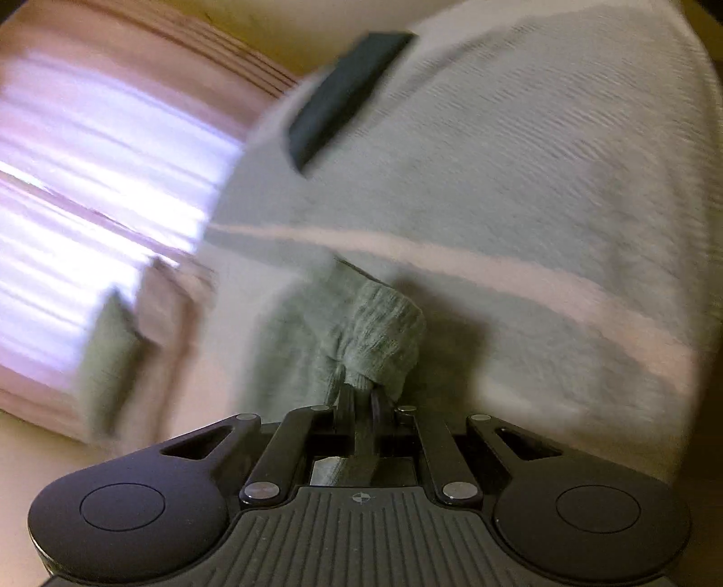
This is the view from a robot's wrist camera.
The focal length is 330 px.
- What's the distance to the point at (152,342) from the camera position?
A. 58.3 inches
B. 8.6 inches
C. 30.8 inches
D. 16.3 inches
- C
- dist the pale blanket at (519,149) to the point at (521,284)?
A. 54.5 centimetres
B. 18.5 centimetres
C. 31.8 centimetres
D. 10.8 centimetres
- D
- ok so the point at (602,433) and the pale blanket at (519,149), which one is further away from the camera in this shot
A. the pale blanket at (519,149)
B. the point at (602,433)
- A
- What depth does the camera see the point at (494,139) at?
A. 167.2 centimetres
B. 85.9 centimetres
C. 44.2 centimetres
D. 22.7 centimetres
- D
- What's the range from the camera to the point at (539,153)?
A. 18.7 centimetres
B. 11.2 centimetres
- A
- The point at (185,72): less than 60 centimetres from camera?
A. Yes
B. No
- B
